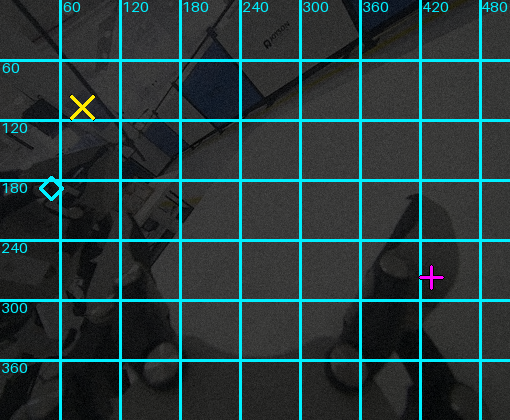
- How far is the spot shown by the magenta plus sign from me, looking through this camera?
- roughly 7.3 centimeters
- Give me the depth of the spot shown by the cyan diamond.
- roughly 17.1 centimeters
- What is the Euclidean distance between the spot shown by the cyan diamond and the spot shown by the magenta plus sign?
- roughly 21.7 centimeters
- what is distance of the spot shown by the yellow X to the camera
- roughly 317.3 centimeters
